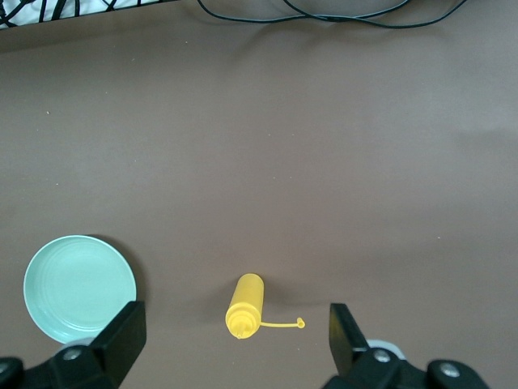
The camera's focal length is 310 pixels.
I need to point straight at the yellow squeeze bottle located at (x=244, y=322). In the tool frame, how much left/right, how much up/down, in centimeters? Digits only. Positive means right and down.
-0.9, 13.3
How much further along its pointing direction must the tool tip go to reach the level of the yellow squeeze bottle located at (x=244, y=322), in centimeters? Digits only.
23.1
